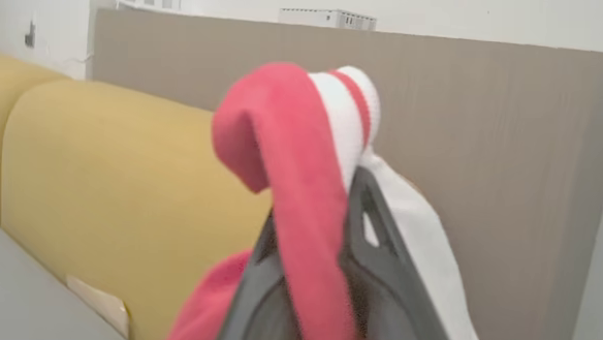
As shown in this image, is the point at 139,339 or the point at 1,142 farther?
the point at 1,142

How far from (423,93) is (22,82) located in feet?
3.712

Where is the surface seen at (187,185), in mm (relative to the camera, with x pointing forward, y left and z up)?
(792, 175, -23)

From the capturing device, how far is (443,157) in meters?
0.807

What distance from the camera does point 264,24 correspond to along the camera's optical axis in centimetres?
107.9

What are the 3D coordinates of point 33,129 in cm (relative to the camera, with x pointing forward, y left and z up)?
(120.0, 62.6, 9.5)

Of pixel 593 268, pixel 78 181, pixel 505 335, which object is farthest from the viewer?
pixel 78 181

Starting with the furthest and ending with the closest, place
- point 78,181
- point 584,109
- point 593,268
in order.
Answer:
point 78,181 → point 593,268 → point 584,109

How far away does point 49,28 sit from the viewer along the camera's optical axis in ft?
6.032

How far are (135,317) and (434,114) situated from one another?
61.4cm

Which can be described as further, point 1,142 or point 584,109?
point 1,142

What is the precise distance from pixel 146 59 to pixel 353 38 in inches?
28.98

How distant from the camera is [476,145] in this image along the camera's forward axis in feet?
2.514

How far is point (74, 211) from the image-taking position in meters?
1.053

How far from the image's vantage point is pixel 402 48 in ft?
2.756

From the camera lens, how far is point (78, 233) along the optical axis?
1042 millimetres

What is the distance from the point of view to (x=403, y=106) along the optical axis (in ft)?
2.800

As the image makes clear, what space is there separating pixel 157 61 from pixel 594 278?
3.787ft

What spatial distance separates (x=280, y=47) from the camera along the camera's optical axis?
1051 mm

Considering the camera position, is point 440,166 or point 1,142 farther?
point 1,142

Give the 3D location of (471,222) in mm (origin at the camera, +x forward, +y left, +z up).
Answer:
(784, -267, -83)

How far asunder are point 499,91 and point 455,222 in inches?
8.54

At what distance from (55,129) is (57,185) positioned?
125 millimetres
